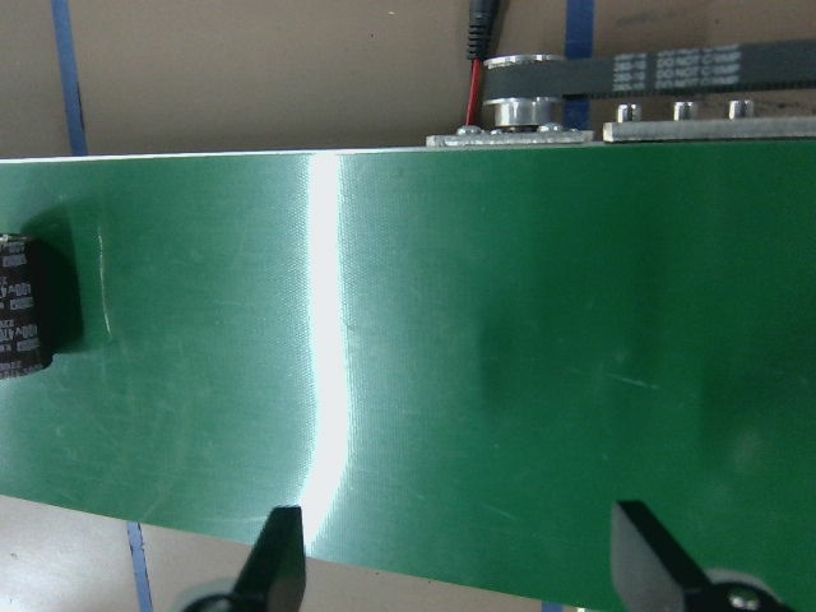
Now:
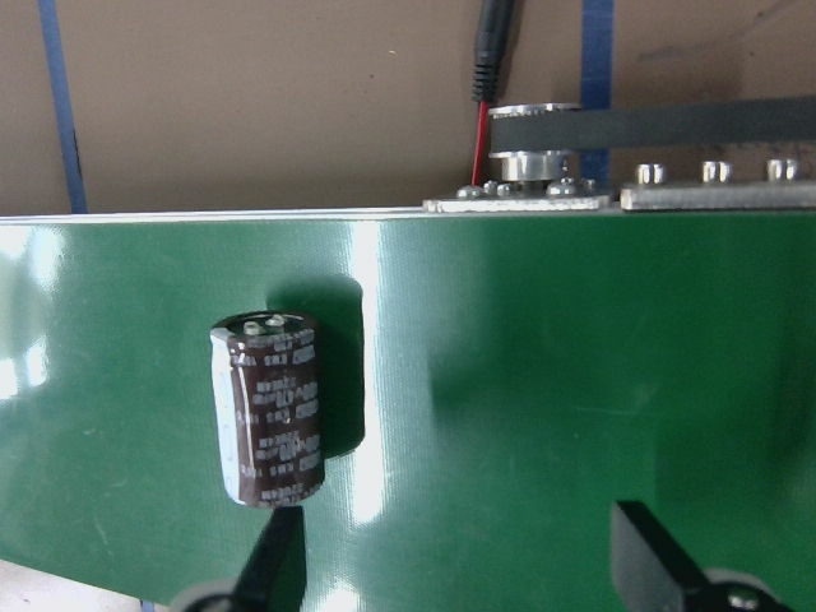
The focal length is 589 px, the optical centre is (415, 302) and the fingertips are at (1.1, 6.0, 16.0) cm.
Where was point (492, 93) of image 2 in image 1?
[485, 52]
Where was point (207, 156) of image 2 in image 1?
[210, 109]
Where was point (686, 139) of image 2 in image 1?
[660, 84]
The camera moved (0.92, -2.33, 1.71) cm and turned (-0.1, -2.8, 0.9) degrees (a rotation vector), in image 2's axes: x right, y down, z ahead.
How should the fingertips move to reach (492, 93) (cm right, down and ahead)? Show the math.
Same point in image 1: (485, 52)
Lens distortion: small
Corrected for the turn = (485, 52) rotated by (0.1, 2.8, -0.9) degrees = (510, 48)
Parallax in y = 48 − 93 = -45 px
Pixels from centre = 48 − 302 = -254 px
Depth = (focal length × move down − pixels from centre × move ahead) / parallax = (589 × (-2.33) − (-254) × 1.71) / (-45) = (-1372.37 − (-434.34)) / (-45) = -938.03 / (-45) = 20.8 cm
Right of the camera = (x − centre x) × depth / focal length = (492 − 415) × 20.8 / 589 = 2.7 cm
Down from the camera = (y − centre y) × depth / focal length = (93 − 302) × 20.8 / 589 = -7.4 cm
From the fingertips = (right, down, depth) − fingertips = (2.7, -7.4, 20.8) − (1.1, 6.0, 16.0) = (1.6, -13.4, 4.8) cm
Between the fingers? no
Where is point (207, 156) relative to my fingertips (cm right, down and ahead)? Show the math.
Same point in image 1: (210, 109)
Lens distortion: small
Corrected for the turn = (210, 109) rotated by (0.1, 2.8, -0.9) degrees = (239, 114)
Parallax in y = 114 − 156 = -42 px
Pixels from centre = 114 − 302 = -188 px
Depth = (focal length × move down − pixels from centre × move ahead) / parallax = (589 × (-2.33) − (-188) × 1.71) / (-42) = (-1372.37 − (-321.48)) / (-42) = -1050.89 / (-42) = 25.0 cm
Right of the camera = (x − centre x) × depth / focal length = (207 − 415) × 25.0 / 589 = -8.8 cm
Down from the camera = (y − centre y) × depth / focal length = (156 − 302) × 25.0 / 589 = -6.2 cm
From the fingertips = (right, down, depth) − fingertips = (-8.8, -6.2, 25.0) − (1.1, 6.0, 16.0) = (-9.9, -12.2, 9.0) cm
Between the fingers? no
